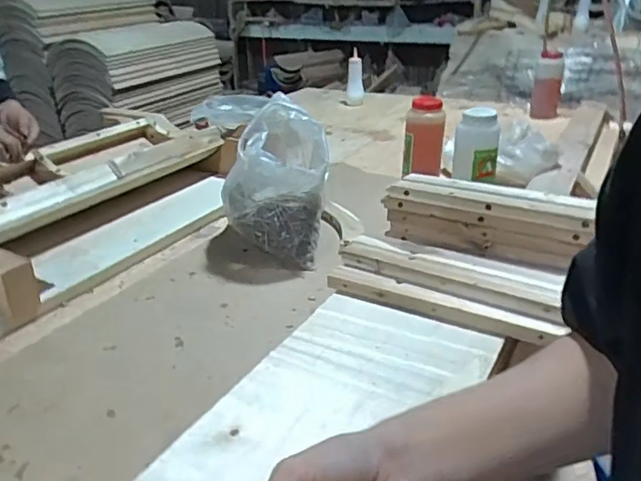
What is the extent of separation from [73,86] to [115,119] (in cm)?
88.0

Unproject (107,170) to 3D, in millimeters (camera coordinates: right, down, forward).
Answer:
(-410, -135, 1059)

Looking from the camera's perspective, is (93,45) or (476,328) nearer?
(476,328)

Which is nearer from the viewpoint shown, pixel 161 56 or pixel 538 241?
pixel 538 241

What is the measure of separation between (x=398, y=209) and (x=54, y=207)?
598 millimetres

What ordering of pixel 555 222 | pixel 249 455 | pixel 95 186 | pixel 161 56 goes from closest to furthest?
1. pixel 249 455
2. pixel 555 222
3. pixel 95 186
4. pixel 161 56

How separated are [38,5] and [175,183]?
1501 millimetres

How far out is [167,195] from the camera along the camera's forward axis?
3.924 feet

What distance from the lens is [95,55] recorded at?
2.034 m

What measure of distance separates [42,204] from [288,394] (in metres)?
0.603

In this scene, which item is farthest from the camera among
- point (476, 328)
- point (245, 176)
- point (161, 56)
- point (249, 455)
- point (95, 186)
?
point (161, 56)

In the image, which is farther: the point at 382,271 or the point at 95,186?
the point at 95,186

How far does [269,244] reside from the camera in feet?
3.214

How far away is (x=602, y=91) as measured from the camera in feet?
7.639

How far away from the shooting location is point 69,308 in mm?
840

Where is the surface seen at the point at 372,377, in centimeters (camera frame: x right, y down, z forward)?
(5.8, 15.5, 63.9)

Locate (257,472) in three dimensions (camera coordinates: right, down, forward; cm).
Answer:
(-5.8, 21.4, 51.7)

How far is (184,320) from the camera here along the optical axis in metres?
0.823

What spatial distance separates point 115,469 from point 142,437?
5.2 cm

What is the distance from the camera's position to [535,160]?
4.135 feet

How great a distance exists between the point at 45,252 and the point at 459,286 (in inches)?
27.10

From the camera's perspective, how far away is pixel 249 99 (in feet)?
5.375

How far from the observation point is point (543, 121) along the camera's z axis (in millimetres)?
1846
